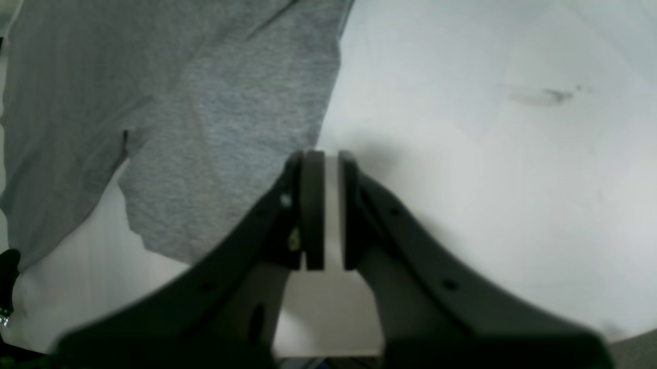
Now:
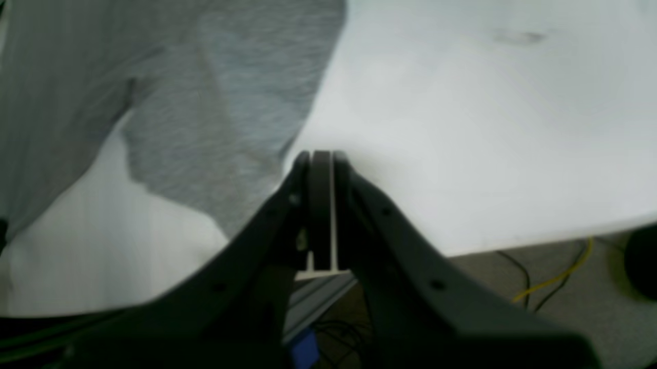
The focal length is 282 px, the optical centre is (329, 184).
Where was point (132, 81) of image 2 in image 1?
[126, 133]
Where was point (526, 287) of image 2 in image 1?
hidden
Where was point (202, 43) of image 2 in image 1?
[191, 90]
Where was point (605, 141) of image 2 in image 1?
out of view
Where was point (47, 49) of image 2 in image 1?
[47, 94]
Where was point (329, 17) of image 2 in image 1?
[321, 62]
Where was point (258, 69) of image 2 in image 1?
[250, 119]
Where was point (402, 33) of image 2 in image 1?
[403, 80]
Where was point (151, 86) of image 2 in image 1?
[144, 135]
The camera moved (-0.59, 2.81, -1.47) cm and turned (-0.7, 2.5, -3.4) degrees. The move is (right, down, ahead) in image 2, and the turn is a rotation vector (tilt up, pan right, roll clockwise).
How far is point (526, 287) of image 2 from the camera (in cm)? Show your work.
In image 1: hidden, so can't triangulate
Depth ~ 65.1 cm
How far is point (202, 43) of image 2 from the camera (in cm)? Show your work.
In image 1: (191, 90)
Lens distortion: small
Without the rotation = (191, 90) rotated by (0.7, -2.5, 3.4) degrees = (181, 75)
Parallax in y = 75 - 43 = 32 px
Pixels from centre = 75 - 184 = -109 px
Depth = (focal length * move down - pixels from centre * move ahead) / parallax = (282 * 2.81 - (-109) * (-1.47)) / 32 = (792.42 - 160.23) / 32 = 632.19 / 32 = 19.8 cm
